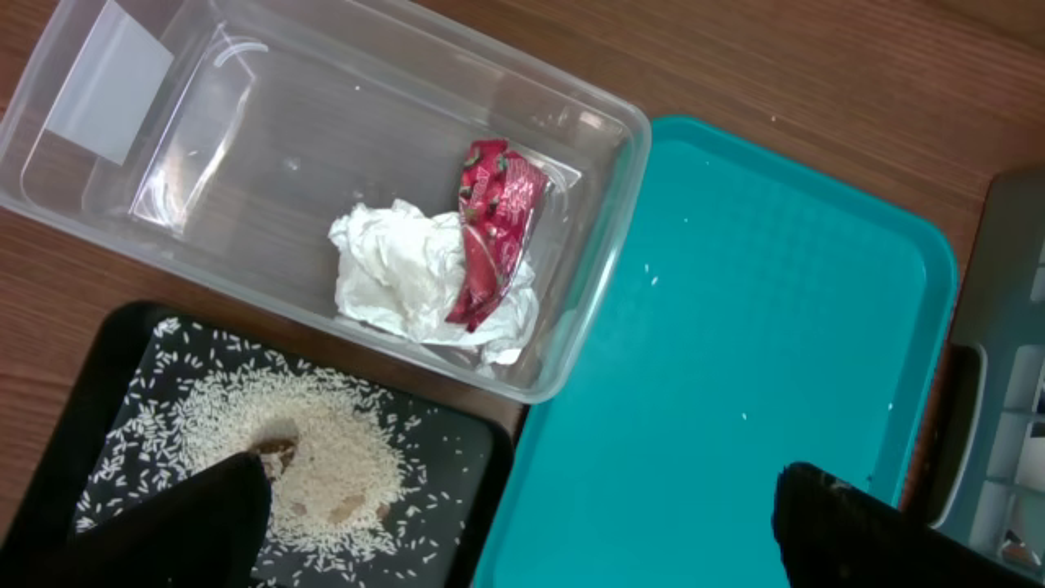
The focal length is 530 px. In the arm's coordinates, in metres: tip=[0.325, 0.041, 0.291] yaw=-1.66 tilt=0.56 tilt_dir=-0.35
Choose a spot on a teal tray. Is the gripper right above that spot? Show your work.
Teal tray: pixel (756, 365)
Going straight down, the gripper lands at: (461, 381)
Error right in the picture ≈ 0.235 m
Error up in the picture ≈ 0.008 m
Picture right, in the arm's axes = (cos(yaw), sin(yaw)) = (cos(-1.66), sin(-1.66)) = (-0.089, -0.996)
Picture up, in the arm's axes = (-sin(yaw), cos(yaw)) = (0.996, -0.089)
Move = error right × picture right + error up × picture up = 0.235 × (-0.089, -0.996) + 0.008 × (0.996, -0.089) = (-0.013, -0.235) m
Target = tip + move = (0.325, 0.041) + (-0.013, -0.235) = (0.312, -0.194) m
Distance to move = √((-0.013)² + (-0.235)²) = 0.235 m
Lined up (within 0.02 m)? 0.235 ≥ 0.02, so no
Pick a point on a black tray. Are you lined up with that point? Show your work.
Black tray: pixel (124, 348)
Going straight down, the gripper lands at: (461, 381)
Error right in the picture ≈ -0.221 m
Error up in the picture ≈ 0.017 m
Picture right, in the arm's axes = (cos(yaw), sin(yaw)) = (cos(-1.66), sin(-1.66)) = (-0.089, -0.996)
Picture up, in the arm's axes = (-sin(yaw), cos(yaw)) = (0.996, -0.089)
Move = error right × picture right + error up × picture up = -0.221 × (-0.089, -0.996) + 0.017 × (0.996, -0.089) = (0.037, 0.219) m
Target = tip + move = (0.325, 0.041) + (0.037, 0.219) = (0.362, 0.260) m
Distance to move = √(0.037² + 0.219²) = 0.222 m
Lined up (within 0.02 m)? 0.222 ≥ 0.02, so no
